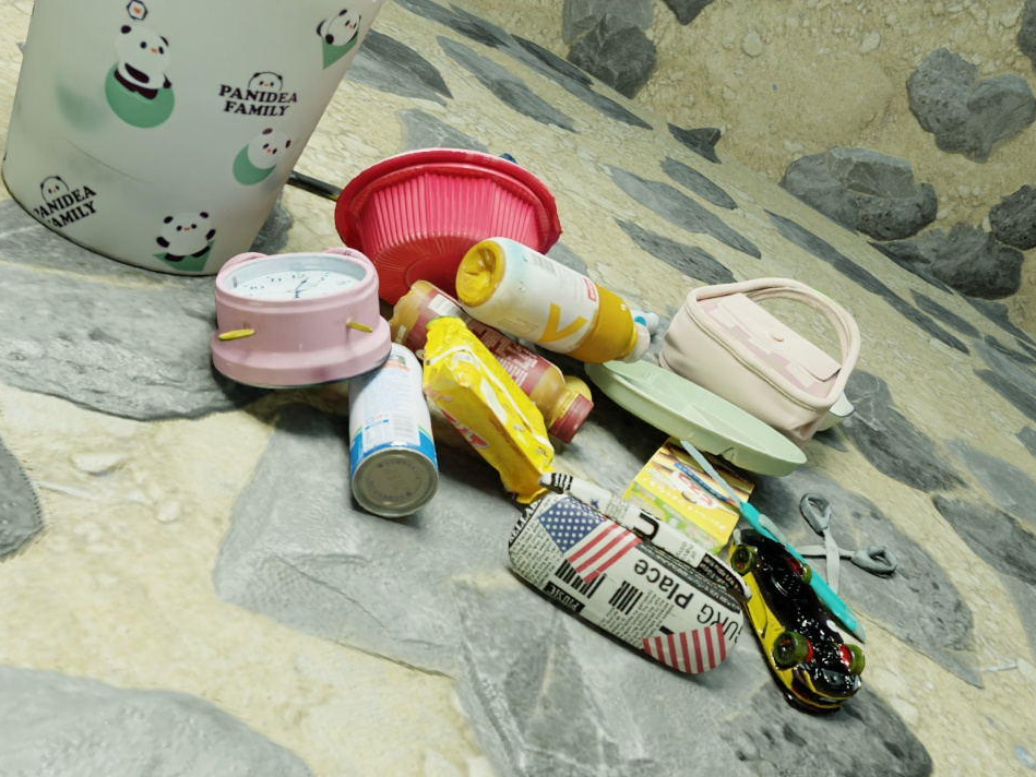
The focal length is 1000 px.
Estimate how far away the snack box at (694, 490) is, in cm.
83.5
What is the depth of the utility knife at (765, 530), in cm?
81.7
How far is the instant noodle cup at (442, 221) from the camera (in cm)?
84.8
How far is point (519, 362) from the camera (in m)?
0.783
